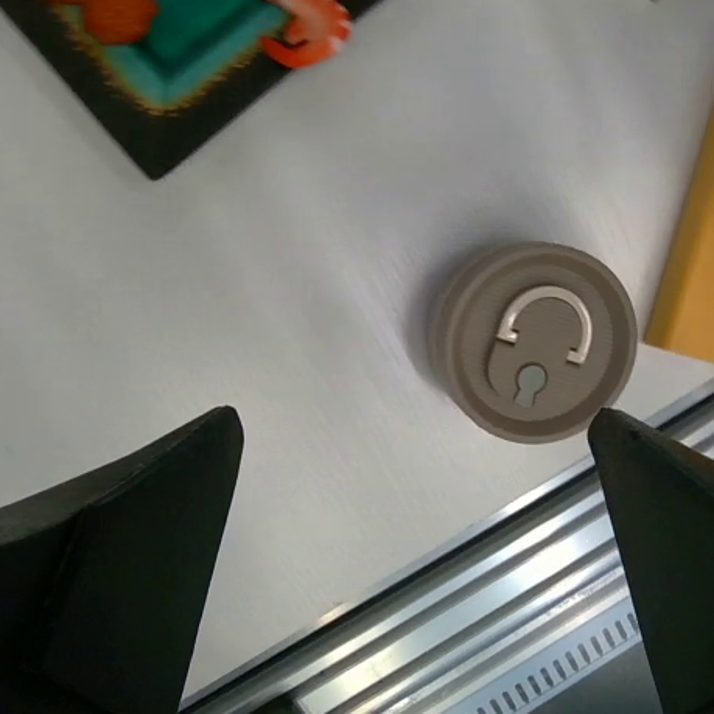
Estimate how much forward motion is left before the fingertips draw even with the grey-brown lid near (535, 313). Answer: 15.5 cm
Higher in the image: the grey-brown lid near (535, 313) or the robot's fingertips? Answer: the grey-brown lid near (535, 313)
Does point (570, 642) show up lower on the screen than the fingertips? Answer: yes
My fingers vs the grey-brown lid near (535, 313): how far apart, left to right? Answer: right: 6.2 cm
